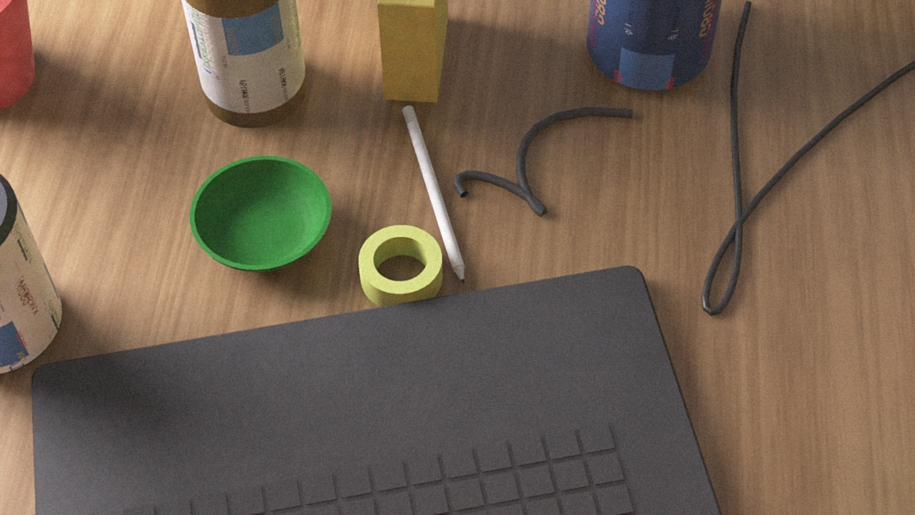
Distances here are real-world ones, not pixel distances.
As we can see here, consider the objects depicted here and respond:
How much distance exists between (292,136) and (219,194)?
7.0cm

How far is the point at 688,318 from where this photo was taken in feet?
2.740

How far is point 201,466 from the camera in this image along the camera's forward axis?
0.770 meters

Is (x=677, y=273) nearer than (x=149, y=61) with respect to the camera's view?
Yes

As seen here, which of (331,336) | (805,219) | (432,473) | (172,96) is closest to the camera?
(432,473)

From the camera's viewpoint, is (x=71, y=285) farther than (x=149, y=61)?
No

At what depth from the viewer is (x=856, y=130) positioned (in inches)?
36.03

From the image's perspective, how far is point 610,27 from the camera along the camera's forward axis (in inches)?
35.44

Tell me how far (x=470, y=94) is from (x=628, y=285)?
0.183 meters

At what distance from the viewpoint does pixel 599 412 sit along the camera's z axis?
30.98 inches

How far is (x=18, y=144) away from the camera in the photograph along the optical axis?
91.3 centimetres

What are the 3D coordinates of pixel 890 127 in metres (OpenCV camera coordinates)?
(0.277, -0.083, 0.916)

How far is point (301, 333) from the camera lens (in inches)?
32.17

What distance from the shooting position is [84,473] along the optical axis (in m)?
0.768

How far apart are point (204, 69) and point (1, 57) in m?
0.126

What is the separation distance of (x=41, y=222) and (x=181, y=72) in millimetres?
142

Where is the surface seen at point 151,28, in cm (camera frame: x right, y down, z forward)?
(-20.7, -15.5, 97.0)
